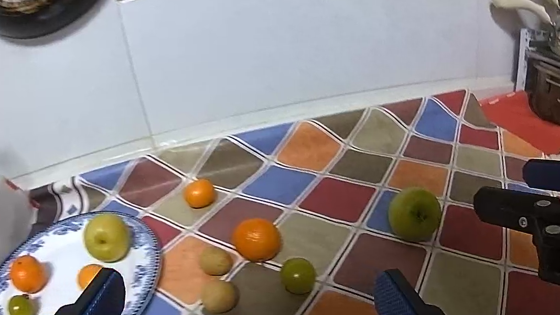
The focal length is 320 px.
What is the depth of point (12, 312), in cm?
22.6
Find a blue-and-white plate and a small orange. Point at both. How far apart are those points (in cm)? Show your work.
Blue-and-white plate: at (58, 247), depth ≈ 33.0 cm
Small orange: at (257, 238), depth ≈ 26.6 cm
Gap in the image plane ≈ 23.4 cm
Depth gap = 33.0 - 26.6 = 6.4 cm
Total distance = √(gap in the image plane² + depth gap²) = √(23.4² + 6.4²) = 24.3 cm
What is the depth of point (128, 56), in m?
0.362
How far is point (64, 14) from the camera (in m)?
0.300
